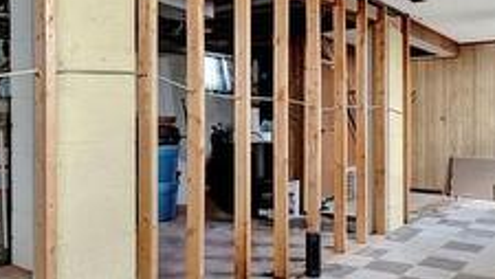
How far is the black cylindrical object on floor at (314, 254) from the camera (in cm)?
390.6
